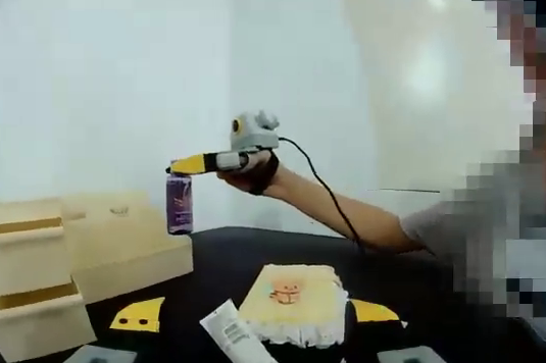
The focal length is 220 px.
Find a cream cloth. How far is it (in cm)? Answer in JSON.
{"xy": [295, 303], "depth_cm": 22.4}
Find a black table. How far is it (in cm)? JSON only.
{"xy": [431, 277], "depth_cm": 26.5}
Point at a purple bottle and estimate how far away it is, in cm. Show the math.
Position in the image: (180, 203)
Edges: (166, 204), (192, 204)
Apparent span = 192 - 166 = 26 px
Real span ≈ 3.9 cm
Depth = focal length × real span / apparent span = 220 × 3.9 / 26 = 33.0 cm
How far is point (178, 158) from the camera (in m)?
0.60
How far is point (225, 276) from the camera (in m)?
0.35
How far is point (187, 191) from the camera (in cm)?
30.8
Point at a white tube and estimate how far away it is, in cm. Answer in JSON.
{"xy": [238, 340], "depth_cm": 15.7}
